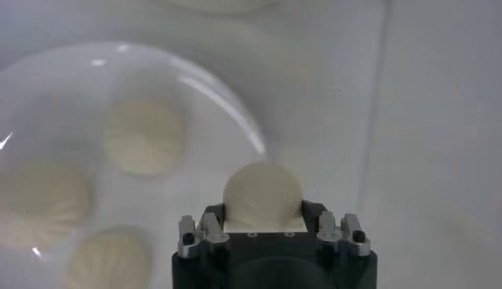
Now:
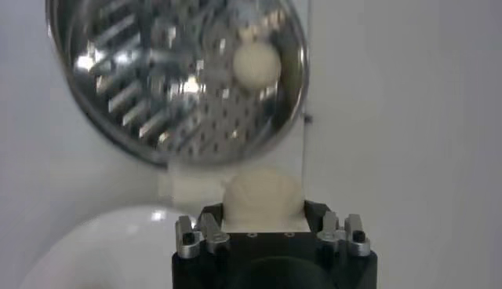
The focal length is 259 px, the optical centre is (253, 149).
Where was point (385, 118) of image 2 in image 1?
out of view
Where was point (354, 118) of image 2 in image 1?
out of view
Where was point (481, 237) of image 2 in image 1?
out of view
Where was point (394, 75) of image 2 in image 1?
out of view
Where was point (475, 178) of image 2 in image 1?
out of view
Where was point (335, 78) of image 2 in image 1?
out of view
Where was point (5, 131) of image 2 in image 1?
out of view
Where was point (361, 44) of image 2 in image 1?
out of view
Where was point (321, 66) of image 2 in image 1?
out of view
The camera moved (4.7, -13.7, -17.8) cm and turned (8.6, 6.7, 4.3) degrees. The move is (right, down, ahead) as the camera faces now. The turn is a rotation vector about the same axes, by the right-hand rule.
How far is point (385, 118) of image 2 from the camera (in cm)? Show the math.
Same point in image 1: out of view, so can't triangulate
Estimated depth ≈ 67.7 cm
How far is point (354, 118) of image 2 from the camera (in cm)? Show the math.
Same point in image 1: out of view, so can't triangulate
Estimated depth ≈ 63.3 cm
